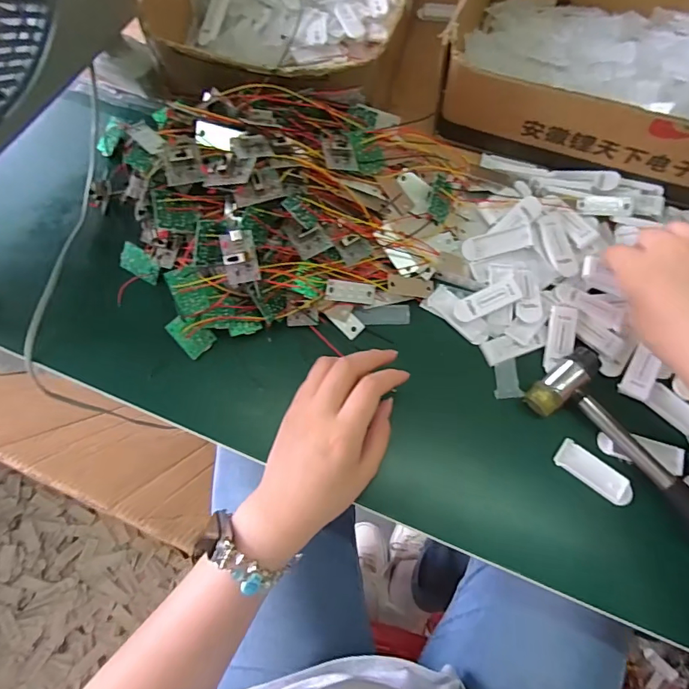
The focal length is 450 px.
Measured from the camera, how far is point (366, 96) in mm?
391

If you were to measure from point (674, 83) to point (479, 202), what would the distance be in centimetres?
22.7

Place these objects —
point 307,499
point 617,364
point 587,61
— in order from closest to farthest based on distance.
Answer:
point 307,499, point 617,364, point 587,61

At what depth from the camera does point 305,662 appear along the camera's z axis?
0.462m

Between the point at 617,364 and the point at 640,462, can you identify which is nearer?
the point at 640,462

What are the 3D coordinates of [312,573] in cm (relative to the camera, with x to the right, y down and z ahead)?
(-3.4, 24.3, 48.0)

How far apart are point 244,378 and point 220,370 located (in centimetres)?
2.2

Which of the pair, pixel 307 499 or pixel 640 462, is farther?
pixel 640 462

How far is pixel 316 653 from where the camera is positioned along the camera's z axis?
1.536 ft

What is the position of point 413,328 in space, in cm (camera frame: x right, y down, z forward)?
(5.8, -1.3, 38.3)

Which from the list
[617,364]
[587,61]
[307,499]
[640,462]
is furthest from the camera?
[587,61]

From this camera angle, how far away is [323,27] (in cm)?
45.7

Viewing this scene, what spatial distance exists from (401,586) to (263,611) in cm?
31.8

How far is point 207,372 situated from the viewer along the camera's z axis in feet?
1.209

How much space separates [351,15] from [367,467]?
449mm

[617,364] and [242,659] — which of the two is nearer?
[617,364]

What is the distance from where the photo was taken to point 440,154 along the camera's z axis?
40.1 centimetres

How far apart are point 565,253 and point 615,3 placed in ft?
0.977

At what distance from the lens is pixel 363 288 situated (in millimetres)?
370

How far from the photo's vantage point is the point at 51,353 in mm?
374

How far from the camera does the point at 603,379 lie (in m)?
0.361

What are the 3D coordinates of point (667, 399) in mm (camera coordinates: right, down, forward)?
(252, 43, 353)

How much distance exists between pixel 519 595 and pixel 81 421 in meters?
0.656
